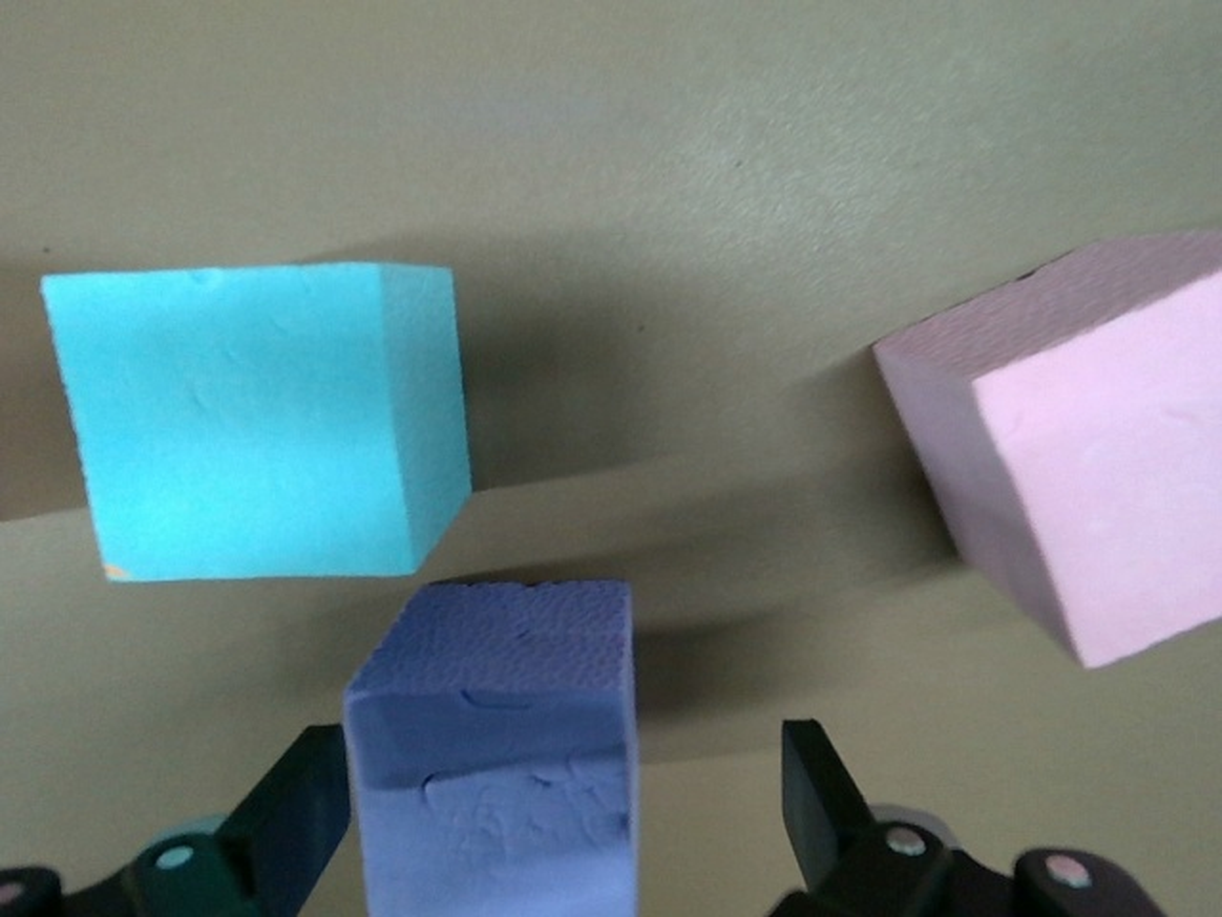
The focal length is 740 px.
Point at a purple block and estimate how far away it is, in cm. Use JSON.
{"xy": [489, 717], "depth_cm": 14.8}
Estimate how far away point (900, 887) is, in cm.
9.5
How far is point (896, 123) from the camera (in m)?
0.172
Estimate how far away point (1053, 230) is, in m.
0.176
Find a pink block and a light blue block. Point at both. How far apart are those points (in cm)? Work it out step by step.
Pink block: at (1058, 400), depth: about 12.5 cm
Light blue block: at (270, 421), depth: about 13.3 cm
Offset in the image plane: about 13.8 cm
Depth offset = 13.3 - 12.5 = 0.8 cm
Distance = sqrt(offset in the image plane^2 + depth offset^2) = sqrt(13.8^2 + 0.8^2) = 13.8 cm
